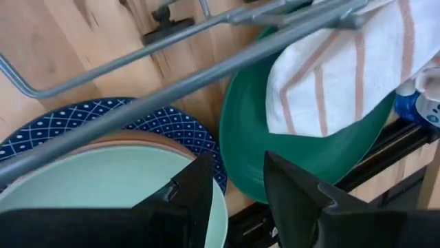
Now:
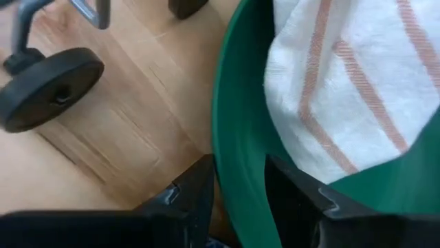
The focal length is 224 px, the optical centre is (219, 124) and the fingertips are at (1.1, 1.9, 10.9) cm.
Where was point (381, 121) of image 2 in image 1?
[320, 115]
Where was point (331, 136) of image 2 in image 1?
[290, 110]
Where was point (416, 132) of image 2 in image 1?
[335, 130]
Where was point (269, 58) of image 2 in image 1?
[282, 53]
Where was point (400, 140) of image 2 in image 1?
[325, 129]
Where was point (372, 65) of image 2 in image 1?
[329, 86]
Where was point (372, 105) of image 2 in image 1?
[319, 106]
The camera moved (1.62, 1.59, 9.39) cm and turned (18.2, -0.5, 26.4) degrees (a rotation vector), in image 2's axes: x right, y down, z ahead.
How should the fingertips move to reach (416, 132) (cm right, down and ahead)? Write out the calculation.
In image 1: (335, 130)
Lens distortion: small
With the camera's turn undone = (335, 130) rotated by (-18.2, 0.5, -26.4) degrees = (347, 146)
Disparity in x = 347 - 416 = -69 px
Pixels from centre = 347 - 219 = 128 px
Depth = (focal length * move right - pixels from centre * move ahead) / disparity = (224 * 1.62 - 128 * 9.39) / (-69) = (362.88 - 1201.92) / (-69) = -839.04 / (-69) = 12.2 cm
Right of the camera: about 10.9 cm
Down from the camera: about 0.4 cm
Offset = (right, down, depth) - fingertips = (10.9, 0.4, 12.2) - (1.1, 1.9, 10.9) = (9.8, -1.5, 1.3) cm
Would the fingertips close on that exact spot? no
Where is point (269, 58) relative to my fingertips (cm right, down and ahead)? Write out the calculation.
In image 1: (282, 53)
Lens distortion: small
With the camera's turn undone = (282, 53) rotated by (-18.2, 0.5, -26.4) degrees = (260, 105)
Disparity in y = 105 - 58 = 47 px
Pixels from centre = 105 - 124 = -19 px
Depth = (focal length * move down - pixels from centre * move ahead) / disparity = (224 * 1.59 - (-19) * 9.39) / 47 = (356.16 - (-178.41)) / 47 = 534.57 / 47 = 11.4 cm
Right of the camera = (x - centre x) * depth / focal length = (269 - 219) * 11.4 / 224 = 2.5 cm
Down from the camera = (y - centre y) * depth / focal length = (58 - 124) * 11.4 / 224 = -3.4 cm
Offset = (right, down, depth) - fingertips = (2.5, -3.4, 11.4) - (1.1, 1.9, 10.9) = (1.4, -5.3, 0.5) cm
Would the fingertips close on that exact spot? no
